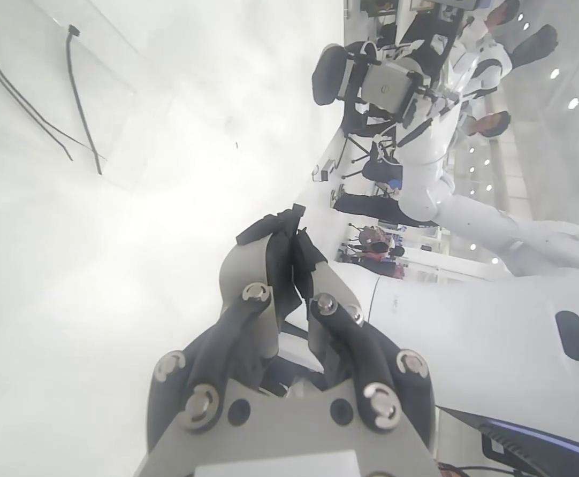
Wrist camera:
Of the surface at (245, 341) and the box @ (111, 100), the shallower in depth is the surface at (245, 341).
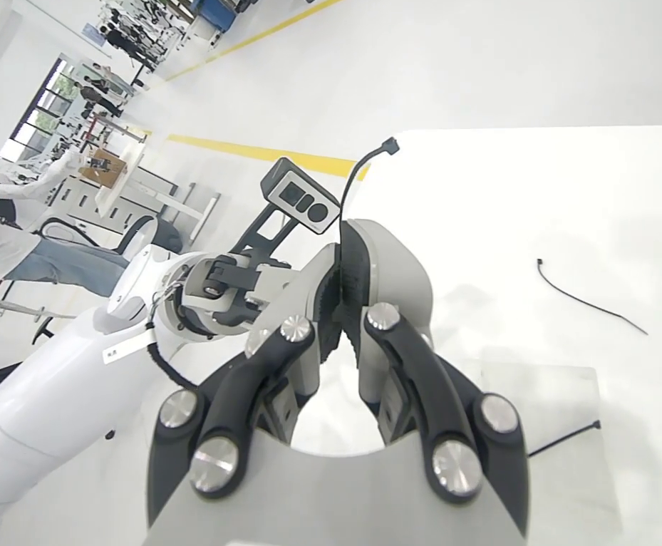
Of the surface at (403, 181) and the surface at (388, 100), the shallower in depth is the surface at (403, 181).
